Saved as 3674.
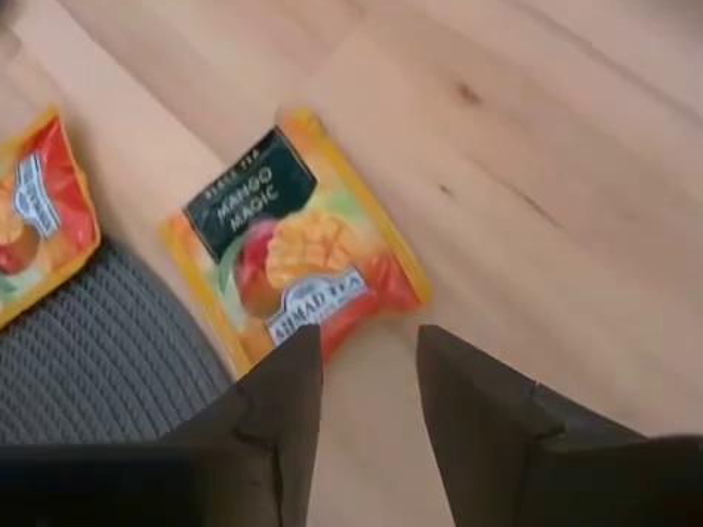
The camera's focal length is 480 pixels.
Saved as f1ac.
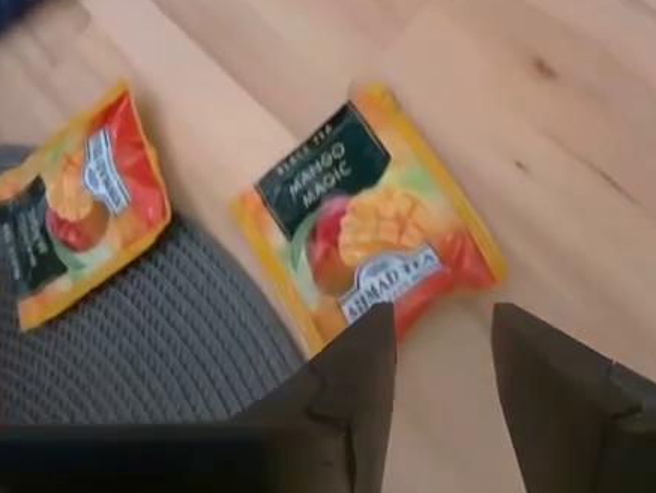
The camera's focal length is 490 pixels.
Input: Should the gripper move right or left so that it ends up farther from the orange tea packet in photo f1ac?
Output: right
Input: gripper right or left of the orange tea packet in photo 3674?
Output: right
